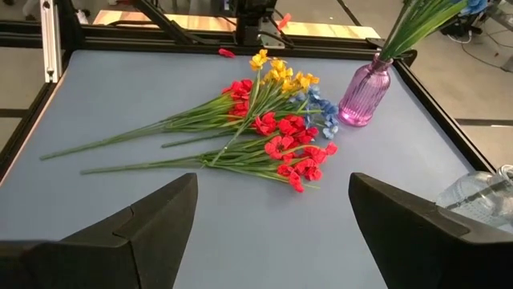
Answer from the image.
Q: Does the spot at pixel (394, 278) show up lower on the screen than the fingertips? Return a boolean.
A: true
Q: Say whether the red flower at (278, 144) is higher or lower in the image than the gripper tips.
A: higher
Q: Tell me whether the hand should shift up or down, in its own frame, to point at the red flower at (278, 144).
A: down
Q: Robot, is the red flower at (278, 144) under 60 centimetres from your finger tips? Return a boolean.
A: true
